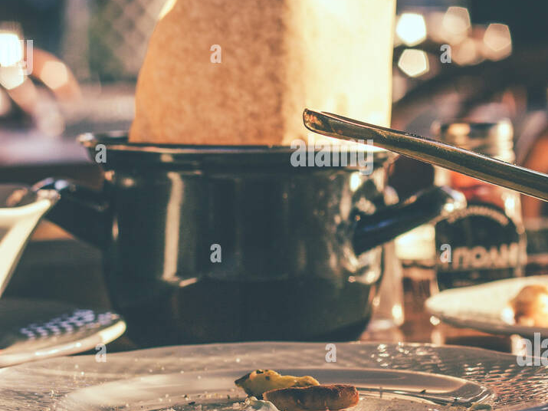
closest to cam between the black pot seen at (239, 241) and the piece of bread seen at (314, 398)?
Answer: The nearer one is the piece of bread.
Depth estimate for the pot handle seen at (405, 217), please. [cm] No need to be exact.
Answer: Approximately 86 cm.
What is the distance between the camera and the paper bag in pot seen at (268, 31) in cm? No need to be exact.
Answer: The camera is 89 cm from the paper bag in pot seen at (268, 31).
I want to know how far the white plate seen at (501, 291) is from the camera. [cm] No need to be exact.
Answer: Depth: 99 cm.
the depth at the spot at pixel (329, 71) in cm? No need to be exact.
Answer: Depth: 90 cm.
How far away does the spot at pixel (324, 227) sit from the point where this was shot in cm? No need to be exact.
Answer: Approximately 86 cm.
